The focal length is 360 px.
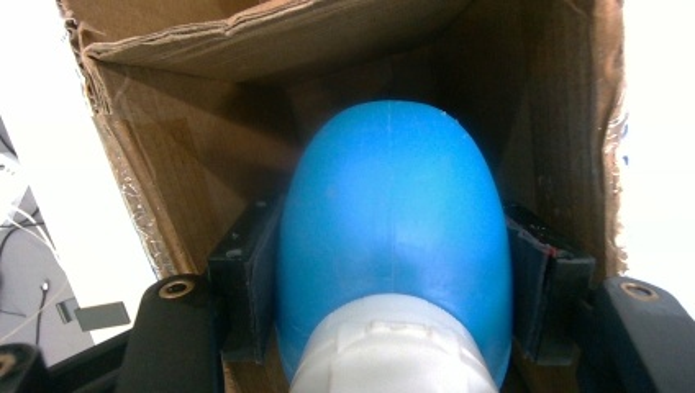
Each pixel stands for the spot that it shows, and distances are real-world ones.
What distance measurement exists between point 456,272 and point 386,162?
0.027 m

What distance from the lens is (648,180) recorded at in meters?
0.224

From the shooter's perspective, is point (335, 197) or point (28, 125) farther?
point (28, 125)

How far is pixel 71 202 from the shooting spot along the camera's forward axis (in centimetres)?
27.7

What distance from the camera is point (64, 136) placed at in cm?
26.3

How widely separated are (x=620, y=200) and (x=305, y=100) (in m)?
0.183

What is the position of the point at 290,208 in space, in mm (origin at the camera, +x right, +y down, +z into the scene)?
(-13, 3, 84)

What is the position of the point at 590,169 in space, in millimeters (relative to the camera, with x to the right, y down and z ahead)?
(53, -6, 77)

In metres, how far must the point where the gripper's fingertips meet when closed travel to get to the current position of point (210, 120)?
0.062

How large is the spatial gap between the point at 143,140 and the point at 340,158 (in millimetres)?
44

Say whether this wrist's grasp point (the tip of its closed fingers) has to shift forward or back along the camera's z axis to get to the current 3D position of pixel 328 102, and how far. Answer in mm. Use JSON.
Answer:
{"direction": "forward", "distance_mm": 111}

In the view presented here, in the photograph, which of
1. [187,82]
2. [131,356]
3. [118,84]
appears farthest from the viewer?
[187,82]

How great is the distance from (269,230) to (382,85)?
16.5 centimetres

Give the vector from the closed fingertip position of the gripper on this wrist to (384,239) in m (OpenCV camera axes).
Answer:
(-0.002, 0.001, -0.042)

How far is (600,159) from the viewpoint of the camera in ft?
0.239

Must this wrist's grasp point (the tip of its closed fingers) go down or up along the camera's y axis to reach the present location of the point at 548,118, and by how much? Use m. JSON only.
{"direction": "up", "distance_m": 0.028}

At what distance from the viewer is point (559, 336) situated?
7.4cm

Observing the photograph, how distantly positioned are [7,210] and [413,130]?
4.515ft

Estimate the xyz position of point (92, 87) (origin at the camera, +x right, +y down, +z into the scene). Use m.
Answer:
(-0.049, -0.021, 0.068)

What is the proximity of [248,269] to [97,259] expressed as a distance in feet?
0.954

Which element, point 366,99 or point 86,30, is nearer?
point 86,30

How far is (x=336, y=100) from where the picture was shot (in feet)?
0.737

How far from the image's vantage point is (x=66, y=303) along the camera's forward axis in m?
0.334

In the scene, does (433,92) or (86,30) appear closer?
(86,30)

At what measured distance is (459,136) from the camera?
8.5 cm

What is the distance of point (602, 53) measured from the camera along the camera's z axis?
2.61 inches

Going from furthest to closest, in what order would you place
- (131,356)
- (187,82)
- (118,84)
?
(187,82)
(118,84)
(131,356)
